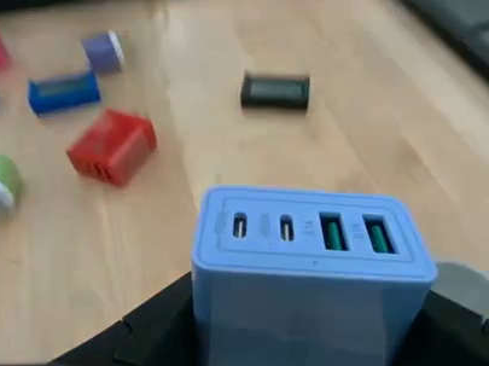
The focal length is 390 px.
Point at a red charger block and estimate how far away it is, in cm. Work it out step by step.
Location: (109, 152)
Opposite edges: (88, 176), (142, 118)
Size in pixels = sqrt((142 - 88)**2 + (176 - 118)**2) = 79 px
True size ~ 6.2 cm
Depth = focal length * true size / size in pixels = 390 * 6.2 / 79 = 30.6 cm
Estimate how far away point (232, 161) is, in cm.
32.5
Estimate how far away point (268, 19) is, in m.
0.462
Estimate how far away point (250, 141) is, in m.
0.338
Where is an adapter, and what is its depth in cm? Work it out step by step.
Location: (313, 266)
Opposite edges: (193, 299), (417, 312)
Size in pixels = sqrt((417 - 193)**2 + (312 - 299)**2) = 224 px
True size ~ 4.4 cm
Depth = focal length * true size / size in pixels = 390 * 4.4 / 224 = 7.7 cm
